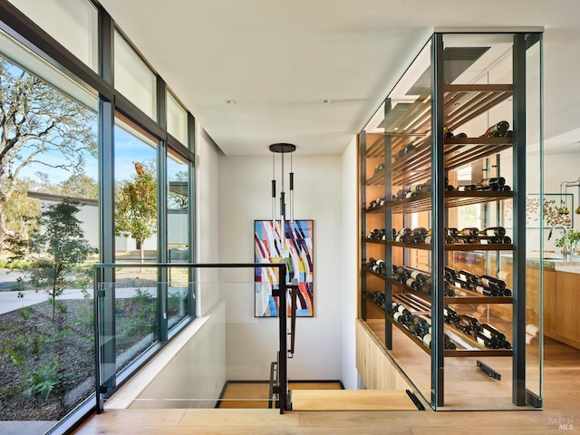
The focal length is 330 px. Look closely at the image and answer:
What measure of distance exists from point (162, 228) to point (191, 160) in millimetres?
1184

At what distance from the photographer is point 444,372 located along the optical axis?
191 centimetres

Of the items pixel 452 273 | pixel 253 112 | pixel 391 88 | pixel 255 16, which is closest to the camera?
pixel 255 16

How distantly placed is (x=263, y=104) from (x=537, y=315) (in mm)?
2519

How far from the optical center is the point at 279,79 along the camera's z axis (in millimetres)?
2416

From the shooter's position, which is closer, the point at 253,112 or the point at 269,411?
the point at 269,411

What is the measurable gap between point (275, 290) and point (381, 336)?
163cm

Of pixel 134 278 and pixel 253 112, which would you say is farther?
pixel 253 112

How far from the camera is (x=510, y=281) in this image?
1.91 m

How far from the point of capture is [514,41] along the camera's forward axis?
6.15 ft

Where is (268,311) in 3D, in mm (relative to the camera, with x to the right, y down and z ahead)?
(-132, 583, 2023)

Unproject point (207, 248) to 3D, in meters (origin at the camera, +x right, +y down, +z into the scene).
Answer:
(-1.11, 0.42, 4.39)

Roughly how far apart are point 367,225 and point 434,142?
1901mm

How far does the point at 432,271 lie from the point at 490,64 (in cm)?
133

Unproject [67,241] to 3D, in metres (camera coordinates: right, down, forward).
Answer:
(-1.20, 0.13, 1.76)

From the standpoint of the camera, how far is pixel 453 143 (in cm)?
191

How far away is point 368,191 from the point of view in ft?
12.2

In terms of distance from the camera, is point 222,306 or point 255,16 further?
point 222,306

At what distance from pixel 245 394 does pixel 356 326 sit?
211 cm

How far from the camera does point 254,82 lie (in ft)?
8.15

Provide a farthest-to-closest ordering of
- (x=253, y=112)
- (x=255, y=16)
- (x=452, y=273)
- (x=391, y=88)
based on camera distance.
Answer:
(x=253, y=112) → (x=391, y=88) → (x=452, y=273) → (x=255, y=16)

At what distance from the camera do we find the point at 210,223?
4598 millimetres

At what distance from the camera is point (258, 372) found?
7.15 feet
